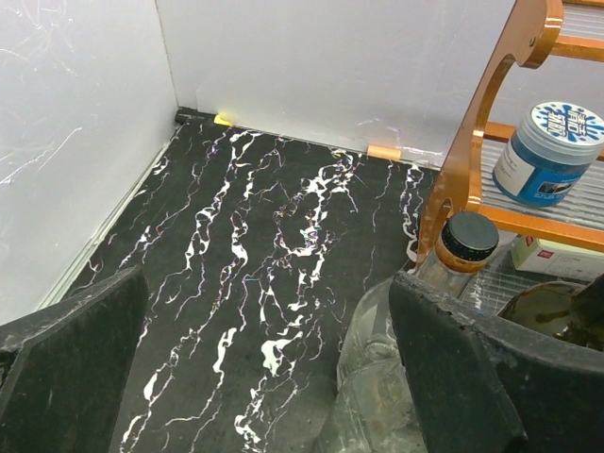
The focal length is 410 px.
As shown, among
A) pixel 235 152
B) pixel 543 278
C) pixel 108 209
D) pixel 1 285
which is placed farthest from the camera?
pixel 235 152

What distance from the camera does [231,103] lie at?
66.8 cm

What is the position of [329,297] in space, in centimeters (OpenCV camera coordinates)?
(3.2, 8.3, 48.1)

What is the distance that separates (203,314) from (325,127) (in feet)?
1.167

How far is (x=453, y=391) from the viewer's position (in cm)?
10.0

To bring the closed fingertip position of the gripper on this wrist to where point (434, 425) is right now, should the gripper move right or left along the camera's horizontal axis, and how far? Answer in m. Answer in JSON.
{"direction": "right", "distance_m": 0.049}

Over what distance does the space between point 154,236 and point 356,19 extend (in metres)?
0.382

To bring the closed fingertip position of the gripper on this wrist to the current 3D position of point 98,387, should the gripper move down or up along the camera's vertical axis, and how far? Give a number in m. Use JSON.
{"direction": "down", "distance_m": 0.024}

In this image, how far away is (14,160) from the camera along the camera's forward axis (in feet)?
1.294

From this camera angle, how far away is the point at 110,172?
1.831ft

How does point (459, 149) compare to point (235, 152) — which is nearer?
point (459, 149)

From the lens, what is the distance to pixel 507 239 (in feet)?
1.554

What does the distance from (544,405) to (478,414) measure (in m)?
0.023

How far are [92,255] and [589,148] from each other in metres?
0.524

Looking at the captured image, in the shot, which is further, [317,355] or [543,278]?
[543,278]

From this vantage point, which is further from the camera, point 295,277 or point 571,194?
point 295,277

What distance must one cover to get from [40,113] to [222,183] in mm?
244

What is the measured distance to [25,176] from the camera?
41.3 cm

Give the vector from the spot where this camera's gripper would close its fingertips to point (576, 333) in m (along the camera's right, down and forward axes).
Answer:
(0.170, 0.042, 0.094)

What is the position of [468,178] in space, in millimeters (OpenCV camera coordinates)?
(145, -42, 369)

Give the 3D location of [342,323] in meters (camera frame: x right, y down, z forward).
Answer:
(0.044, 0.109, 0.462)

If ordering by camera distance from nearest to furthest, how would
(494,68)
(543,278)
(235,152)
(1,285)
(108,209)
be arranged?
(494,68), (1,285), (543,278), (108,209), (235,152)

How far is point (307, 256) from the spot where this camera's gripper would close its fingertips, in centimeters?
36.8

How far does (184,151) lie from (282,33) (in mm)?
224

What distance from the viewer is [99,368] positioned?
0.346ft

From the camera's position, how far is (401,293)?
13.8 cm

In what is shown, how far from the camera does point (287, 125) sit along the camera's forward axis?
0.661 m
